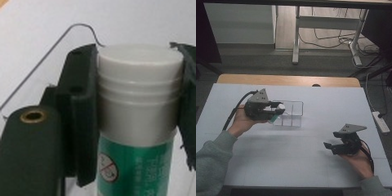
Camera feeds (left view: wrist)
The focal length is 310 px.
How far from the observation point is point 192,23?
0.367 meters

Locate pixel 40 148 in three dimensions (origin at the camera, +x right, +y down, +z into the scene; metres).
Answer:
(-0.012, 0.011, 0.065)

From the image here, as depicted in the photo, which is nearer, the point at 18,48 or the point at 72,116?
the point at 72,116

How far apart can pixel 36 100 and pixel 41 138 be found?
25.1cm

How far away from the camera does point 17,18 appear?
410 mm

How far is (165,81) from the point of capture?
0.282ft

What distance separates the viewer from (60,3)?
42.3 cm

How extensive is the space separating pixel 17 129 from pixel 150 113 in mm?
37

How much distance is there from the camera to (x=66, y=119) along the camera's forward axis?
7.9 centimetres

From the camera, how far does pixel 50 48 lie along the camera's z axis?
0.365 meters

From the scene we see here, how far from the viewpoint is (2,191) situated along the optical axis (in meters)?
0.054

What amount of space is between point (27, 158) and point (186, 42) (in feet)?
1.033

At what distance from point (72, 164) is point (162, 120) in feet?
0.095

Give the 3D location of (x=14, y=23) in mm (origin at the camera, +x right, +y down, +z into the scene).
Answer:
(-107, -97, 405)

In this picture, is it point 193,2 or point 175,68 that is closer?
point 175,68

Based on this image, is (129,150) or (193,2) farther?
(193,2)

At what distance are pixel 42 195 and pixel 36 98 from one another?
26.9cm

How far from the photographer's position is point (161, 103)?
0.088 metres

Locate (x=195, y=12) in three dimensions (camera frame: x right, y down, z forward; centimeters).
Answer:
(12.3, -10.9, 38.0)

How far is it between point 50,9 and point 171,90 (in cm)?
36.0

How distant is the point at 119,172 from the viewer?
94mm
